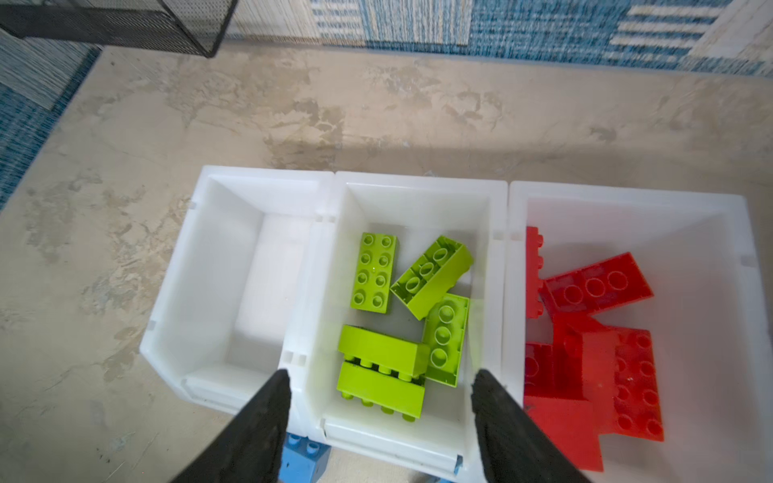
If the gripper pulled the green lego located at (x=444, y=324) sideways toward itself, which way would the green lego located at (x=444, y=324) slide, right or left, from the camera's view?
Left

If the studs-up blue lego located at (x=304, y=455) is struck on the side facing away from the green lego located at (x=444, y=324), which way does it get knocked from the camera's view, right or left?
Right

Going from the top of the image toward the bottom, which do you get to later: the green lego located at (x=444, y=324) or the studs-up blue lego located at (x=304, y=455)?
The studs-up blue lego

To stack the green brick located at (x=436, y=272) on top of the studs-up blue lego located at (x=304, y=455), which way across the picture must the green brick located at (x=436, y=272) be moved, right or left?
Left

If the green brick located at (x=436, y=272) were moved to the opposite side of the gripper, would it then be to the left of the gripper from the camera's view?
Yes

